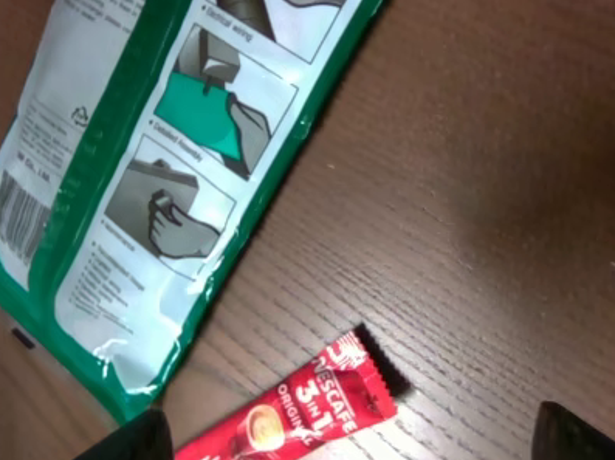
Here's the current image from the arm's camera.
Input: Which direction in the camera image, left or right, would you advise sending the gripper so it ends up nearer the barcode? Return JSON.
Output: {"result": "left"}
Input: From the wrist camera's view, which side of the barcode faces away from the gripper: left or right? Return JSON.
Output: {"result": "left"}
